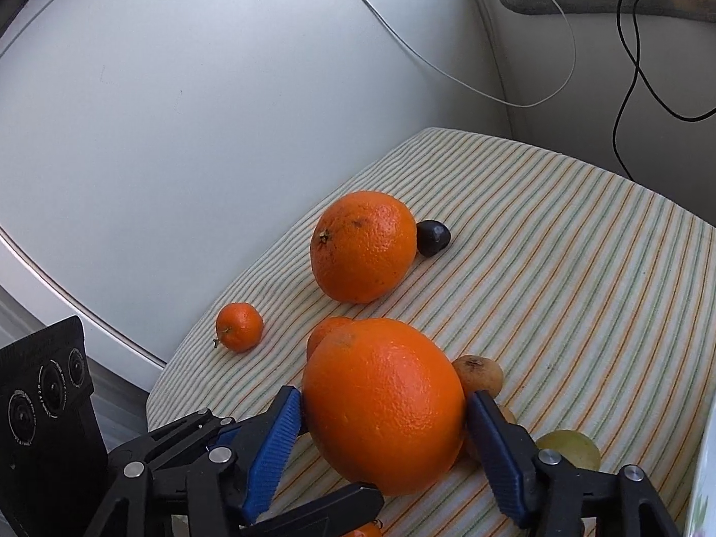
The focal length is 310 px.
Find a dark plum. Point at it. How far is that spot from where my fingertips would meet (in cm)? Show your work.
Where the fingertips would meet: pixel (383, 401), depth ≈ 12.9 cm
Dark plum: pixel (433, 238), depth ≈ 19.5 cm
Forward = object depth − fingertip depth = 19.5 − 12.9 = 6.6 cm
Right of the fingertips ≈ 3.3 cm
Down from the fingertips ≈ -8.6 cm
Distance = √(forward² + right² + down²) = √(6.6² + 3.3² + (-8.6)²) = 11.3 cm
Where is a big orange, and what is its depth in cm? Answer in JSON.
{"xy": [384, 405], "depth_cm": 9.7}
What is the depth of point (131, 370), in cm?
25.7
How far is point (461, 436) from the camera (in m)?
0.11
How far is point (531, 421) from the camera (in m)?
0.13
